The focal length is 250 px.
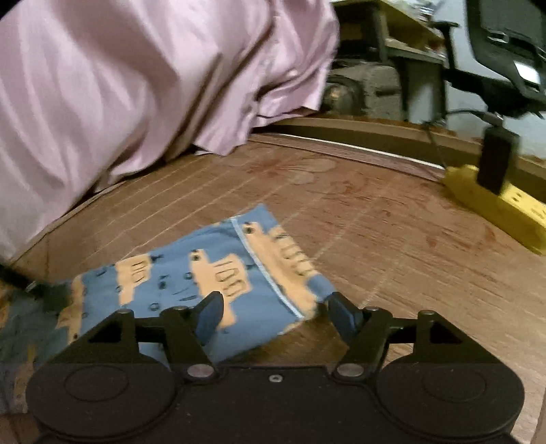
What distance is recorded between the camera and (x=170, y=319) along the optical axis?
0.081 m

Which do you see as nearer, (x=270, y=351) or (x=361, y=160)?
(x=270, y=351)

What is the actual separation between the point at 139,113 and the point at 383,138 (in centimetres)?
46.1

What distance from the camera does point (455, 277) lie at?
180 millimetres

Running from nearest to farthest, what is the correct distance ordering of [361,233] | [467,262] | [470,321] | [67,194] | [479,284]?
1. [470,321]
2. [479,284]
3. [467,262]
4. [361,233]
5. [67,194]

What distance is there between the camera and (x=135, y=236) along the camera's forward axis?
31.4 cm

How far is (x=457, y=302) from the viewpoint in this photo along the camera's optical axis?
0.526 feet

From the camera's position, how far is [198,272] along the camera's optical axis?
0.710 ft

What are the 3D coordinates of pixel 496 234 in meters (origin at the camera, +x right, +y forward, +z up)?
(0.241, 0.204, 0.005)

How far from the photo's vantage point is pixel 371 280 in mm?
199

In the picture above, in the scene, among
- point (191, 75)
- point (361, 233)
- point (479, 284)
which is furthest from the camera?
point (191, 75)

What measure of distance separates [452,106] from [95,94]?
1.856m

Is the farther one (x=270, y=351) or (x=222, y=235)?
(x=222, y=235)

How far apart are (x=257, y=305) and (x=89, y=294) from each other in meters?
0.199

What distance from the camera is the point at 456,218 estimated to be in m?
0.239

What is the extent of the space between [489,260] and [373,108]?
45.3cm

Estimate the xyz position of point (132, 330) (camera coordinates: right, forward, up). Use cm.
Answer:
(-4.8, 7.0, -3.0)

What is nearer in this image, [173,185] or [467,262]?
[467,262]

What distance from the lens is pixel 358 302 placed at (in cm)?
18.5

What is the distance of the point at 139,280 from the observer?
0.730 feet

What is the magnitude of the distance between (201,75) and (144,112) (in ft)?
0.461

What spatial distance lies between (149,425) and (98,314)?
0.224 metres

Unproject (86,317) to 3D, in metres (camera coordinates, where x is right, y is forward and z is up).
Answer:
(-0.195, 0.194, -0.080)
